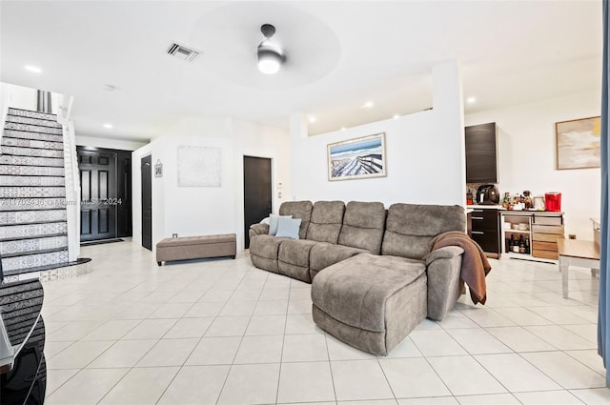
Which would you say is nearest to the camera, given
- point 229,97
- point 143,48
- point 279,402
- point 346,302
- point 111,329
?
point 279,402

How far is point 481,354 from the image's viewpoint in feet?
5.57

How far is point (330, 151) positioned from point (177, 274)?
3193 millimetres

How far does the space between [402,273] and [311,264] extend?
138 centimetres

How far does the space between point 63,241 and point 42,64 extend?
8.25 feet

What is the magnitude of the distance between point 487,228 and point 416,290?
10.6 ft

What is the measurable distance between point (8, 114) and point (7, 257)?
103 inches

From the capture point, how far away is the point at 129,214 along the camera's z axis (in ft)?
22.2

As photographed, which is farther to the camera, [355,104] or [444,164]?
[355,104]

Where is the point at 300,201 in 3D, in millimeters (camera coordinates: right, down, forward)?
(-78, -17, 4391)

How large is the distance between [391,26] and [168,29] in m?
2.16

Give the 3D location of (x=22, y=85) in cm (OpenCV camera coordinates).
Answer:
(-400, -166, 340)

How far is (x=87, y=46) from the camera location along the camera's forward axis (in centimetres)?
257

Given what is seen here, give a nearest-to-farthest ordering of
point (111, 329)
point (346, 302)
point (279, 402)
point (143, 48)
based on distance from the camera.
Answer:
point (279, 402)
point (346, 302)
point (111, 329)
point (143, 48)

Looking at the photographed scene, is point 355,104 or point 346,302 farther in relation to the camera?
point 355,104

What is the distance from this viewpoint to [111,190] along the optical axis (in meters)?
6.45

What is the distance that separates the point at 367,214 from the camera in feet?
10.9

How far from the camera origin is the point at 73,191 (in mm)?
3885

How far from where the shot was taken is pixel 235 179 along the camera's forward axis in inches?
205

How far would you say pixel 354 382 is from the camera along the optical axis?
1.46 m

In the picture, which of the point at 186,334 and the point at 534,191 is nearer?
the point at 186,334

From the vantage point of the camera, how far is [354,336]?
176 cm

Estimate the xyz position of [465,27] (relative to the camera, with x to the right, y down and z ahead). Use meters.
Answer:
(1.58, -1.72, 2.36)
